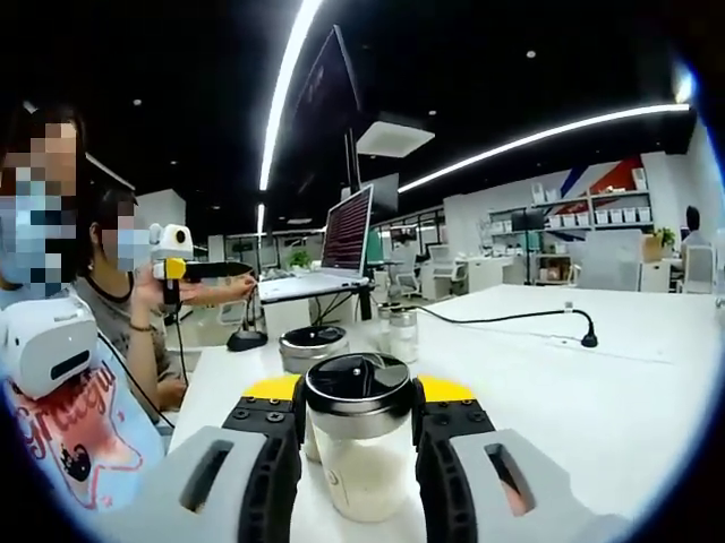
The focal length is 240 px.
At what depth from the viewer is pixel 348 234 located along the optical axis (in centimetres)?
68.2

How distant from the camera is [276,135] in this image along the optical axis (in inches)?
101.53

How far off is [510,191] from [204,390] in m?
5.794

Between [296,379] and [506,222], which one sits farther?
[506,222]

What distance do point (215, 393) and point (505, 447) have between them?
36.9 centimetres

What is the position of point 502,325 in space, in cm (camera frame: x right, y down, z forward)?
(33.2, 12.8, 47.6)

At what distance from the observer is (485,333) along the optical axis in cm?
45.0

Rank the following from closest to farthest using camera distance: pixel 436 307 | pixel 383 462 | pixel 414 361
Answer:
pixel 383 462 → pixel 414 361 → pixel 436 307

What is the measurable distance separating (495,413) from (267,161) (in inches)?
148.77

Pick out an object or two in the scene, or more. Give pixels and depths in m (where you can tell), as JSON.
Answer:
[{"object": "black cable", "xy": [499, 320]}, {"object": "white table", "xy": [589, 396]}, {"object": "light printed shirt", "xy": [62, 407]}, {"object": "laptop", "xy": [329, 255], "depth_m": 0.821}]

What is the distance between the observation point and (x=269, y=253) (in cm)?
476.0

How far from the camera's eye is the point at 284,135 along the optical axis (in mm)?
2791

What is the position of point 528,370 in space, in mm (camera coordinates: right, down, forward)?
(246, 147, 262)

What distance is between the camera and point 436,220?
535.4 cm

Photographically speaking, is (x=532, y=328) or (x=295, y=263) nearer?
(x=532, y=328)

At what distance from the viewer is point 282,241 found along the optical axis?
4.935 meters

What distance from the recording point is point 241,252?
4.871m

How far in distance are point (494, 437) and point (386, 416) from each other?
0.052 metres
